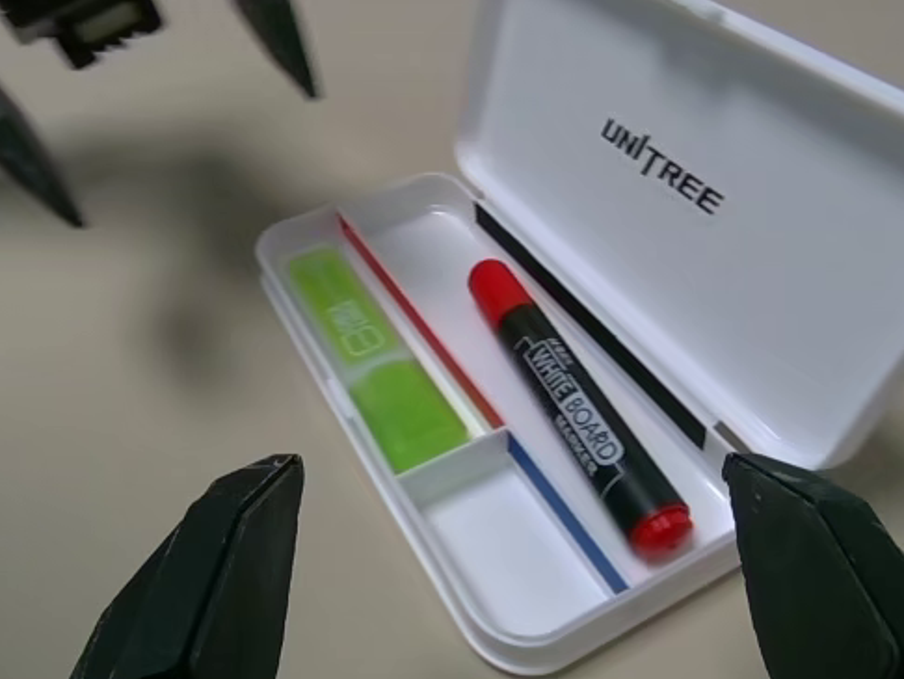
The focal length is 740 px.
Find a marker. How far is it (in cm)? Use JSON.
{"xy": [631, 486], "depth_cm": 18.8}
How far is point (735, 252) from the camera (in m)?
0.194
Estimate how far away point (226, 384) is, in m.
0.242
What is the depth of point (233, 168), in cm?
33.1
